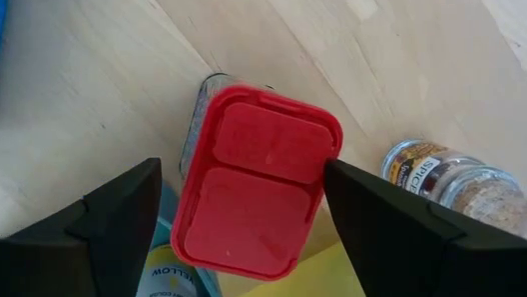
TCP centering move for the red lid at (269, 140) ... Right: 0.7 cm; up: 1.2 cm.
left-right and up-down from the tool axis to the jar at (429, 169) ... Right: 9.6 cm; down: 2.4 cm.
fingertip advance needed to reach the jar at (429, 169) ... 4.7 cm.
